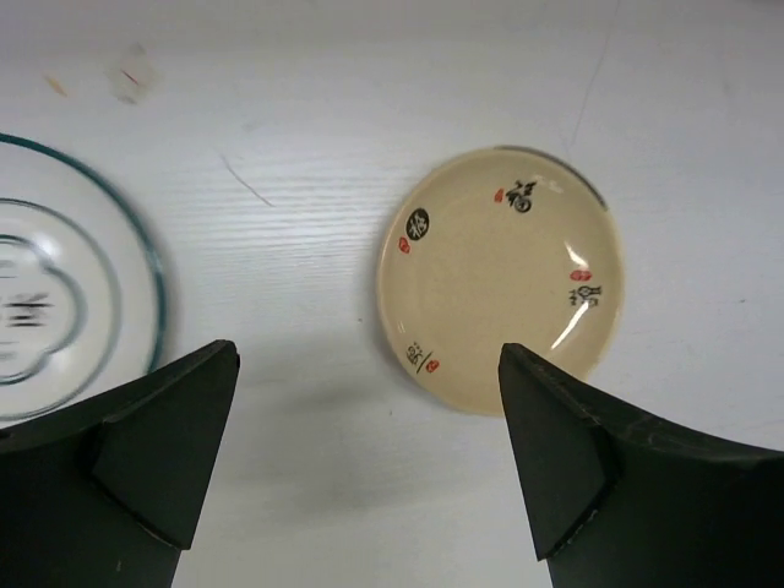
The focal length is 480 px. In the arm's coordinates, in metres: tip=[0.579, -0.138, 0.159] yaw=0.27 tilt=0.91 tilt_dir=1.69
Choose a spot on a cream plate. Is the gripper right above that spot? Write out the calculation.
Cream plate: pixel (80, 268)
Going straight down, the gripper lands at: (333, 330)
Error right in the image ~ -0.135 m
Error up in the image ~ 0.034 m
Image right, in the arm's axes = (cos(yaw), sin(yaw)) = (cos(0.27), sin(0.27)) = (0.964, 0.267)
Image up, in the arm's axes = (-sin(yaw), cos(yaw)) = (-0.267, 0.964)
Move = error right * image right + error up * image up = -0.135 * (0.964, 0.267) + 0.034 * (-0.267, 0.964) = (-0.139, -0.003) m
Target = tip + move = (0.579, -0.138) + (-0.139, -0.003) = (0.440, -0.141) m
Distance to move = sqrt((-0.139)**2 + (-0.003)**2) = 0.139 m
Lined up (within 0.02 m)? 0.139 >= 0.02, so no
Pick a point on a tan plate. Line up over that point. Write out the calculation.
Tan plate: pixel (502, 250)
Going straight down, the gripper lands at: (333, 330)
Error right in the image ~ 0.101 m
Error up in the image ~ 0.048 m
Image right, in the arm's axes = (cos(yaw), sin(yaw)) = (cos(0.27), sin(0.27)) = (0.964, 0.267)
Image up, in the arm's axes = (-sin(yaw), cos(yaw)) = (-0.267, 0.964)
Move = error right * image right + error up * image up = 0.101 * (0.964, 0.267) + 0.048 * (-0.267, 0.964) = (0.085, 0.073) m
Target = tip + move = (0.579, -0.138) + (0.085, 0.073) = (0.664, -0.065) m
Distance to move = sqrt(0.085**2 + 0.073**2) = 0.112 m
Lined up before the move (within 0.02 m)? 0.112 >= 0.02, so no
